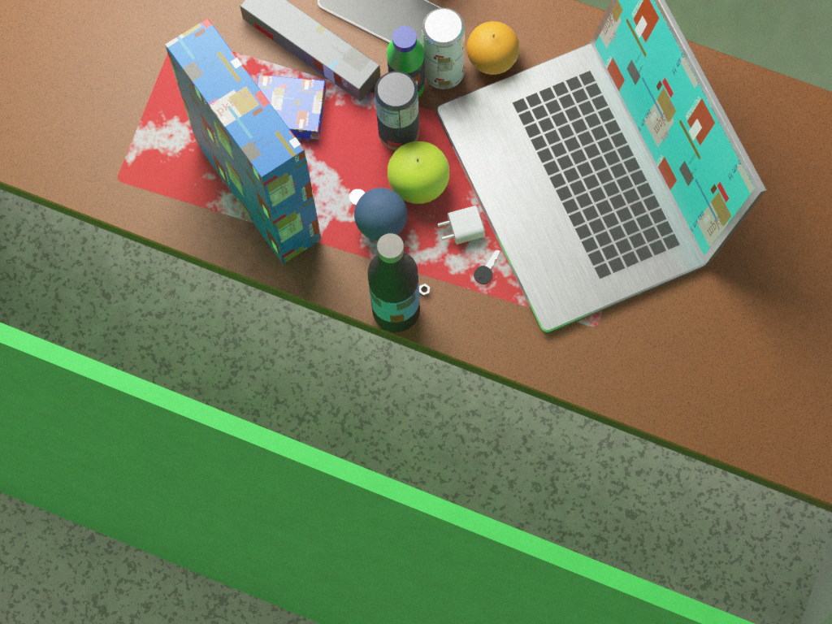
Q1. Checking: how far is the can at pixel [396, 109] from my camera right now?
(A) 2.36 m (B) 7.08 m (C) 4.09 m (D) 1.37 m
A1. A

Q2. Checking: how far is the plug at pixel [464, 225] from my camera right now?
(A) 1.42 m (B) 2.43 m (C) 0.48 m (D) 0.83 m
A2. B

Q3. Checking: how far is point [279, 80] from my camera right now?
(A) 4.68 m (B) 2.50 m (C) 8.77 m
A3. B

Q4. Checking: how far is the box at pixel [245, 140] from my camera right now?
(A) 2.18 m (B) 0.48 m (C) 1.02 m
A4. A

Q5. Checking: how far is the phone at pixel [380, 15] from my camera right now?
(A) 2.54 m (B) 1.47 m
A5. A

